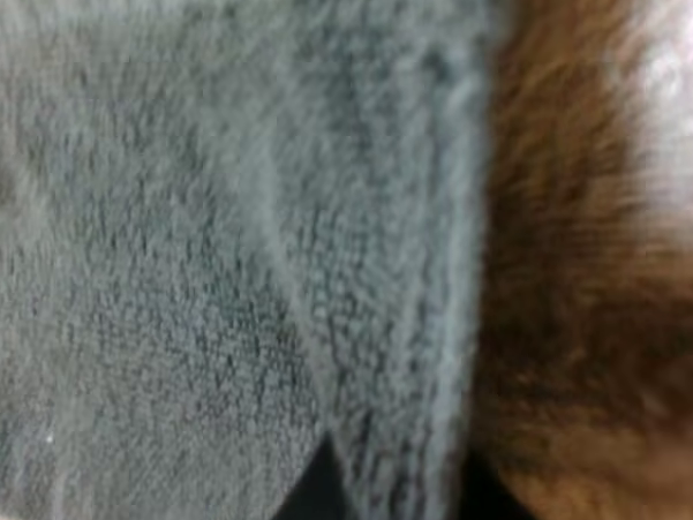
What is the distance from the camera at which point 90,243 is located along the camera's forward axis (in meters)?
0.18

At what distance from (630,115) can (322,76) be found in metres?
0.05

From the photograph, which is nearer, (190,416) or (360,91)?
(360,91)

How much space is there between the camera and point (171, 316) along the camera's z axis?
168mm

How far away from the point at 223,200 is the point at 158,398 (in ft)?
0.20

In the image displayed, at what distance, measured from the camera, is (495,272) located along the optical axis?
0.12 metres

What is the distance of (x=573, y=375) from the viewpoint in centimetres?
11.2

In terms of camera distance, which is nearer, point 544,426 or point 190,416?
point 544,426

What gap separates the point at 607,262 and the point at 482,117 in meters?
0.03

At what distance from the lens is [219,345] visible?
16.2 centimetres

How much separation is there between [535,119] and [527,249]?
0.066 feet

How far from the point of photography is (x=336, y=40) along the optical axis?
11.8 cm

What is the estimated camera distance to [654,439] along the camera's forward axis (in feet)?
0.35

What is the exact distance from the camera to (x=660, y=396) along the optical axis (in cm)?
10.4

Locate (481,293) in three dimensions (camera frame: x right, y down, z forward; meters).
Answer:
(0.023, 0.006, 0.117)

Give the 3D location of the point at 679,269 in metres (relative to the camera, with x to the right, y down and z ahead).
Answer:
(0.045, 0.001, 0.095)

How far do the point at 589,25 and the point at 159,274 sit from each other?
112mm

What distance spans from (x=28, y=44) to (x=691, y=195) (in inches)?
5.83

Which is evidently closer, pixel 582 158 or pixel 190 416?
pixel 582 158

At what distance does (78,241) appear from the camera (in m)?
0.18

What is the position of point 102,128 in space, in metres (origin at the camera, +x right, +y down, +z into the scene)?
(-0.056, -0.030, 0.163)
